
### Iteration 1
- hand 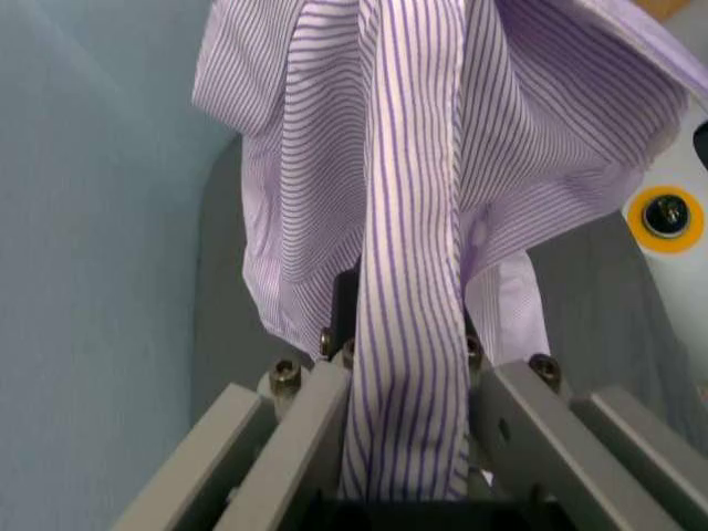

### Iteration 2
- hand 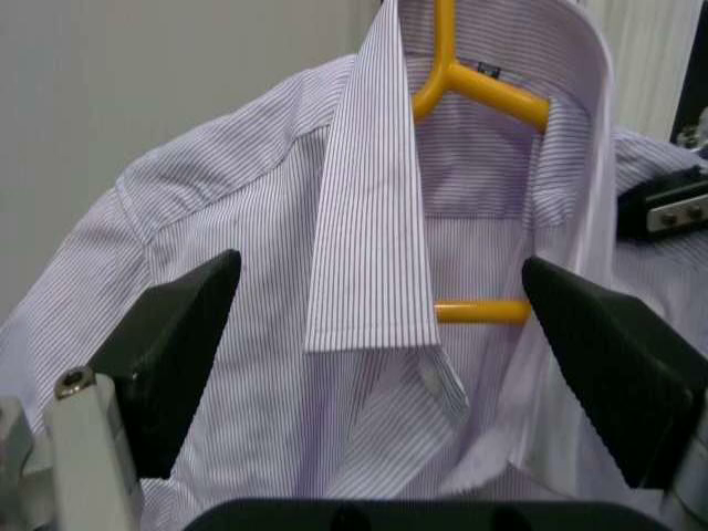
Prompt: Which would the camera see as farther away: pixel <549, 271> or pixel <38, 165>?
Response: Pixel <38, 165>, it's more distant.

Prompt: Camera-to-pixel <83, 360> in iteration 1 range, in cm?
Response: 45.7 centimeters.

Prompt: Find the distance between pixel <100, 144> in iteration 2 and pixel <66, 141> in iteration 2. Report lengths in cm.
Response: approx 3.7 centimeters

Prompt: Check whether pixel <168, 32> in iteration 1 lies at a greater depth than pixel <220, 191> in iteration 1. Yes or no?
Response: no

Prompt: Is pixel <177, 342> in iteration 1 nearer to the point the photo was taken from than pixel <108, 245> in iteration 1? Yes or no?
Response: no

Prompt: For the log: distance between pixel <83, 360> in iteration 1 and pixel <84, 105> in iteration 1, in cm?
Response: Around 29.0 centimeters, point to point.

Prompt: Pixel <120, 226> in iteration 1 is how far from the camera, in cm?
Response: That's 54.7 centimeters.

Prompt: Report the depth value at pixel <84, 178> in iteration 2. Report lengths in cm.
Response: The camera is 48.6 centimeters from pixel <84, 178> in iteration 2.

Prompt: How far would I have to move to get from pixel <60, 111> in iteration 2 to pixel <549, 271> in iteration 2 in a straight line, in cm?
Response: Approximately 59.9 centimeters.

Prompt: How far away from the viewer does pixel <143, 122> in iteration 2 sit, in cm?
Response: Maybe 53.2 centimeters.

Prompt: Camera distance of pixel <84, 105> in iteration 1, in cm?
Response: I'd say 53.7 centimeters.

